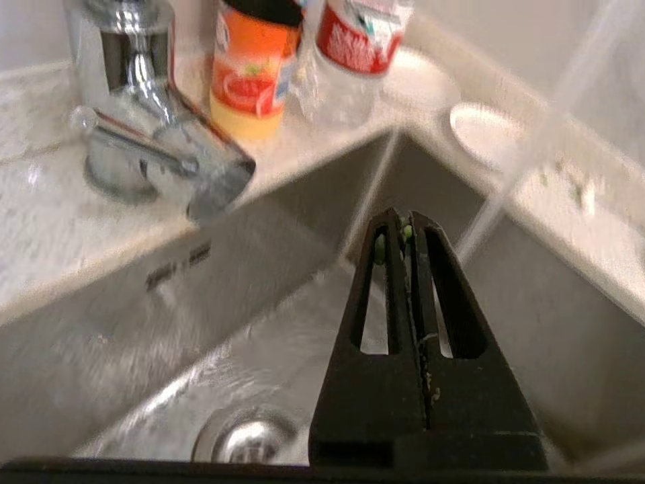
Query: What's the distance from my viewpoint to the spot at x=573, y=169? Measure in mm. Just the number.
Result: 449
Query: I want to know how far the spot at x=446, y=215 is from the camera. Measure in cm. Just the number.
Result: 46.0
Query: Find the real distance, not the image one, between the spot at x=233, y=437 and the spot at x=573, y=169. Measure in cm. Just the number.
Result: 45.1
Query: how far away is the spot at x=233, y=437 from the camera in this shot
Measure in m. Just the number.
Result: 0.425
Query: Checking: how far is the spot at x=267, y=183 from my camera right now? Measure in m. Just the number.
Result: 0.326
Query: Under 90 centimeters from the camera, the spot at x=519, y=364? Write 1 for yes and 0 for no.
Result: 1
